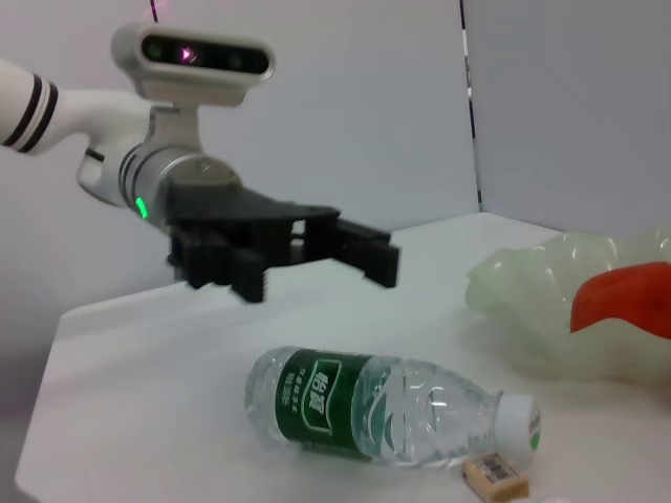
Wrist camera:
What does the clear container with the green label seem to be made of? Clear plastic
Which one is closer to the lens, the spot at (545, 293) or the eraser at (495, 474), in this image? The nearer one is the eraser.
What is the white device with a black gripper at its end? A robot arm
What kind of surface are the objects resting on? They are resting on a plain white tabletop.
